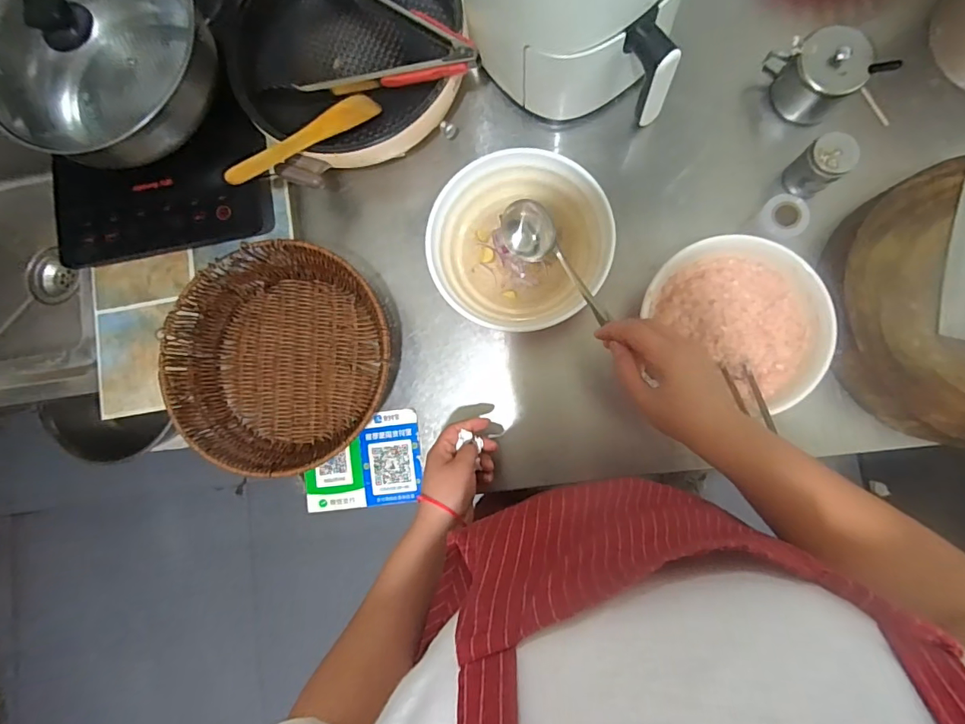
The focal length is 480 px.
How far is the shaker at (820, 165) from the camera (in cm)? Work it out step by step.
Edge pixels: (783, 188), (855, 140)
Real size ~ 10.4 cm
Size in the image = sqrt((855 - 783)**2 + (188 - 140)**2) = 87 px
Distance = focal length * real size / size in the image = 480 * 10.4 / 87 = 57.4 cm
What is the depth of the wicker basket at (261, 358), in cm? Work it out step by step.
Edge pixels: (275, 240), (275, 477)
Real size ~ 30.6 cm
Size in the image = 477 - 240 = 237 px
Distance = focal length * real size / size in the image = 480 * 30.6 / 237 = 62.0 cm
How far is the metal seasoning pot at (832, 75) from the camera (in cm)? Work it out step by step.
Edge pixels: (762, 63), (903, 63)
Real size ~ 17.0 cm
Size in the image = 903 - 762 = 141 px
Distance = focal length * real size / size in the image = 480 * 17.0 / 141 = 57.9 cm
